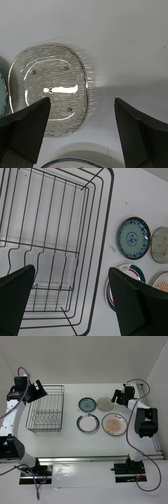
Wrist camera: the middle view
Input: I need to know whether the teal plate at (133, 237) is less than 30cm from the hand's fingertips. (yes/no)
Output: no
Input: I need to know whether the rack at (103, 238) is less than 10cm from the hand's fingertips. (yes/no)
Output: no
